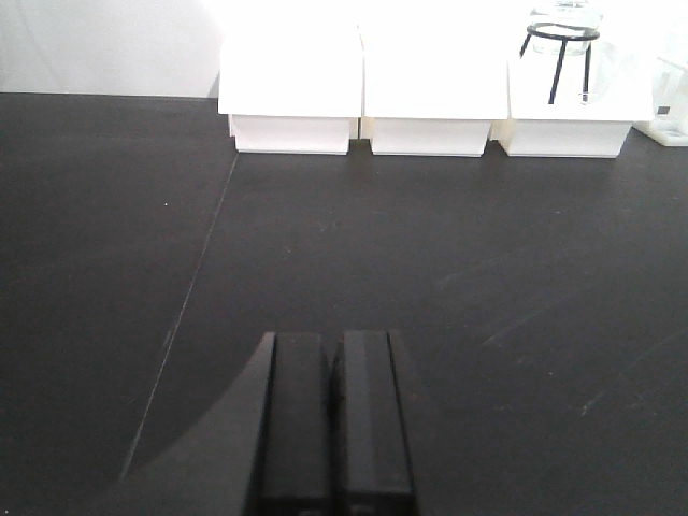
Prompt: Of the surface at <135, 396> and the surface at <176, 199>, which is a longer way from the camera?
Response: The surface at <176, 199>

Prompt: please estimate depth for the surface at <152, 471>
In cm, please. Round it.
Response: 7 cm

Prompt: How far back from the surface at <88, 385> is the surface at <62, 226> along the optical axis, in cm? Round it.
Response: 15 cm

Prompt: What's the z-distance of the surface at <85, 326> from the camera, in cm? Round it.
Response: 36 cm

